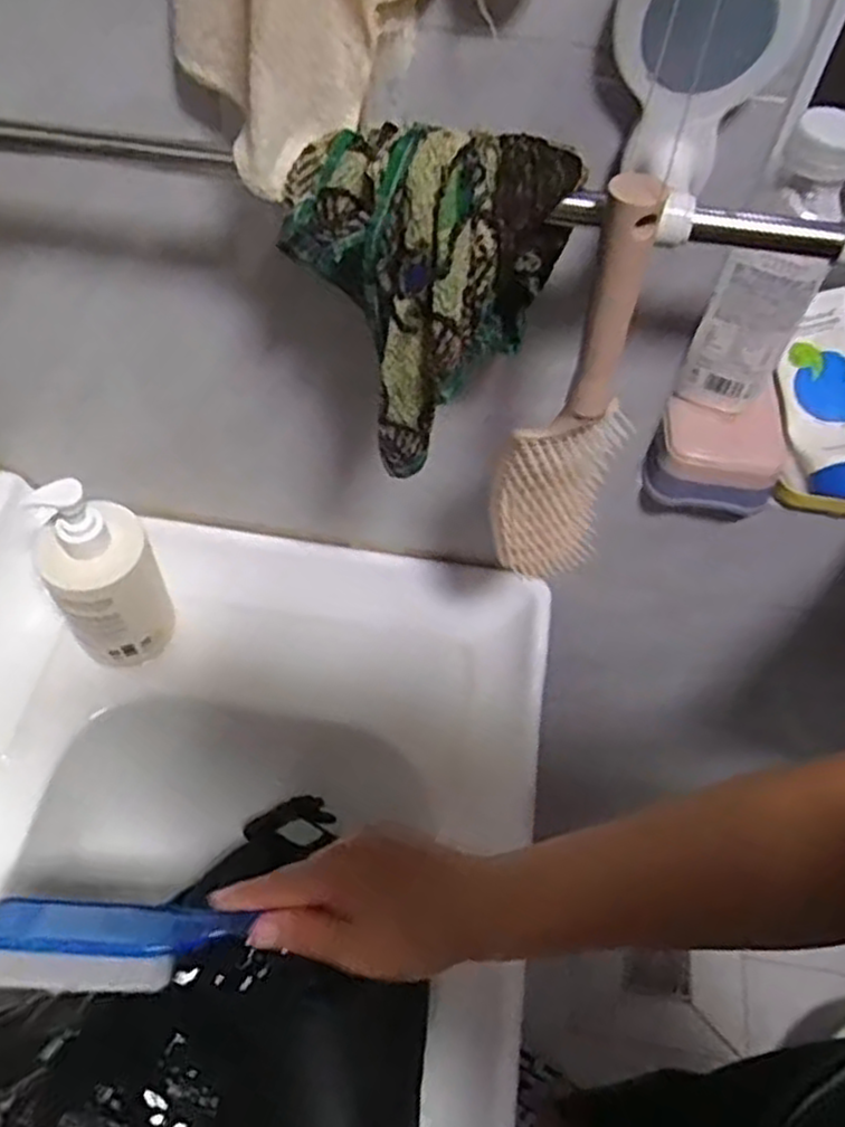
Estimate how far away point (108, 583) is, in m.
0.57
